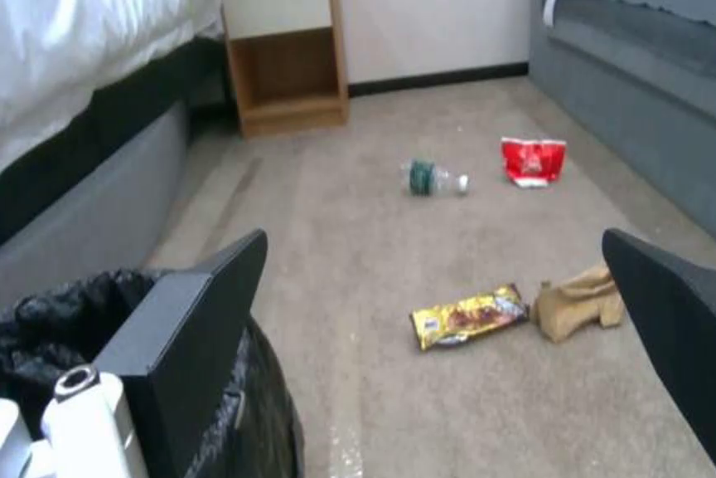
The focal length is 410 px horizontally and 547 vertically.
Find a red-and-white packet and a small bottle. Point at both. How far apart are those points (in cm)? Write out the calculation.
Red-and-white packet: at (533, 161), depth ≈ 104.9 cm
Small bottle: at (422, 178), depth ≈ 104.1 cm
Offset across the image ≈ 28.8 cm
Depth offset = 104.9 - 104.1 = 0.8 cm
Total distance = √(offset across the image² + depth offset²) = √(28.8² + 0.8²) = 28.8 cm
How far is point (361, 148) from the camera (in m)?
1.370
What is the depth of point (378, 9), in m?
1.737
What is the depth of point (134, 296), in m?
0.345
